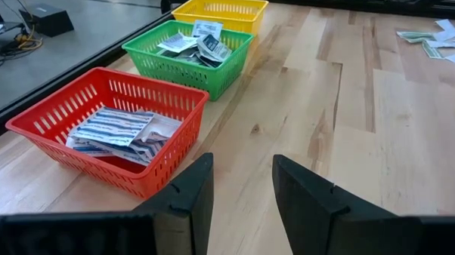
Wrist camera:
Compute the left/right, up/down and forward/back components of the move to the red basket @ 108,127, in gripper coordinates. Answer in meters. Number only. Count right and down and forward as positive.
(-0.125, 0.033, 0.130)
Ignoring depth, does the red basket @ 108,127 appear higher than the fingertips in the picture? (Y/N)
Y.
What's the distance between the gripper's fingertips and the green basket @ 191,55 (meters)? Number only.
0.242
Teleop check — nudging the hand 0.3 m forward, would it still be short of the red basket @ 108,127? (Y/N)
N.
